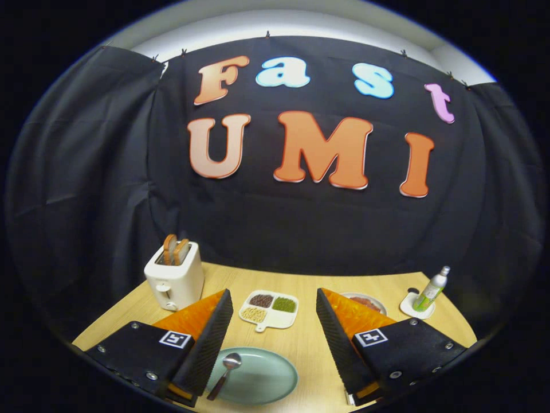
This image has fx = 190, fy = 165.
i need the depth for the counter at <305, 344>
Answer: Approx. 329 millimeters.
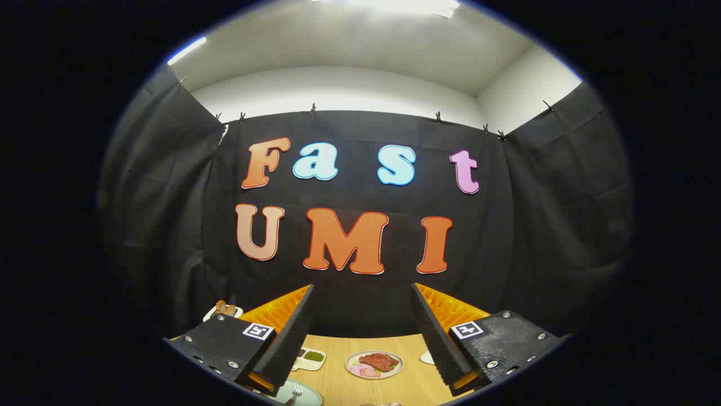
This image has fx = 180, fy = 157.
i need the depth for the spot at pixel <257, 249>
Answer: Approx. 815 millimeters.
